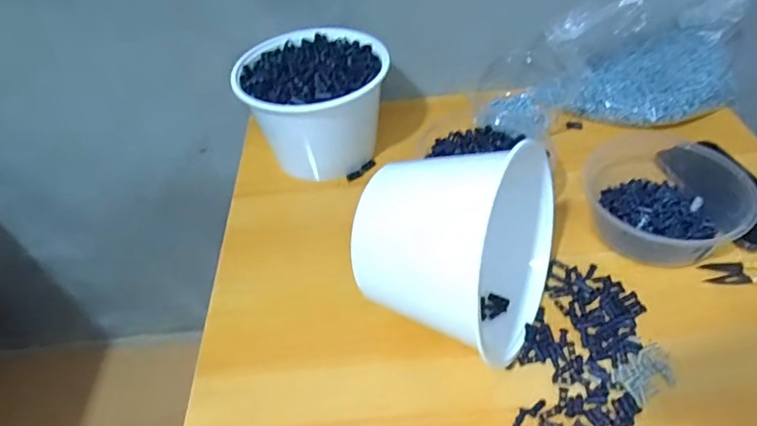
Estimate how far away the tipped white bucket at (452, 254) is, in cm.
43.7
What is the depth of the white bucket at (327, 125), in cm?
62.1
